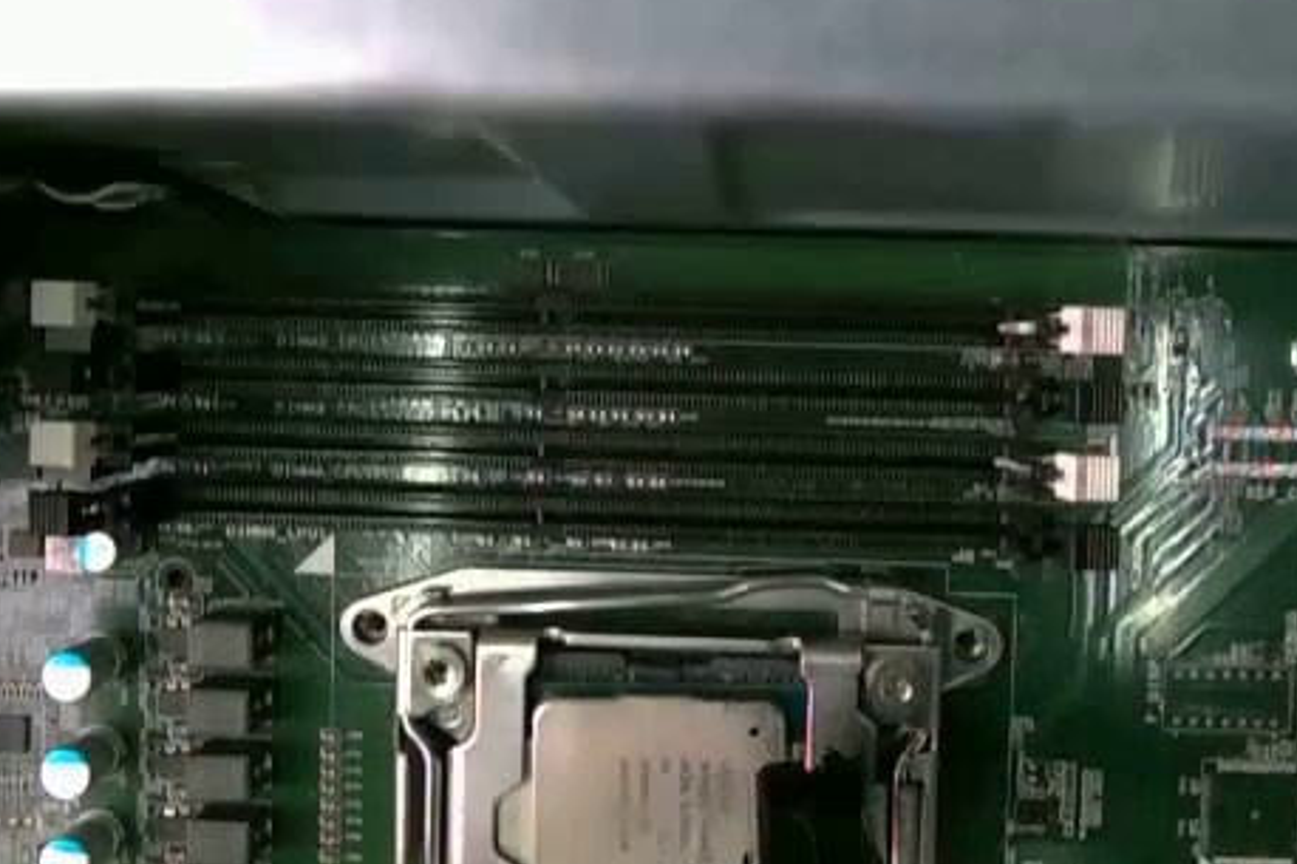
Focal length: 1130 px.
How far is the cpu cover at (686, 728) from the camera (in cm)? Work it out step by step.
True size: about 8.4 cm
Edges: (397, 764), (940, 698)
Size in pixels = sqrt((940 - 397)^2 + (764 - 698)^2) = 547 px
Distance from the camera = focal length * true size / size in pixels = 1130 * 8.4 / 547 = 17.4 cm
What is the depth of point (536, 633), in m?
0.171
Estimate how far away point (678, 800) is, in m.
0.168
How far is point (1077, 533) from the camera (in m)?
0.172
